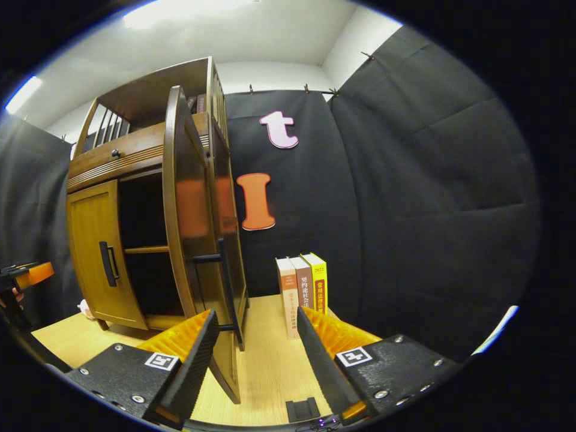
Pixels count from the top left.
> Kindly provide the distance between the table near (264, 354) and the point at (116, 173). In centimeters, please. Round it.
76 cm
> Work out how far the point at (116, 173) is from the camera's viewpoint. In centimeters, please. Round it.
38 cm
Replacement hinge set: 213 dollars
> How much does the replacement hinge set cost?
The replacement hinge set costs 213 dollars.
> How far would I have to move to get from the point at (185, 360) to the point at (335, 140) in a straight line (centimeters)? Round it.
131 cm
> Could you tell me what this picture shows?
A gripper with orange-and-black fingers faces a wooden cabinet and a few upright books on a light wood table, with black cloth and letter cutouts behind them.
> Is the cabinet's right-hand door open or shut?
Wide open
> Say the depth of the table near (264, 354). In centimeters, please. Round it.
43 cm
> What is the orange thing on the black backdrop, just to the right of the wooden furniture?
It is an orange cutout shaped like a capital letter I.
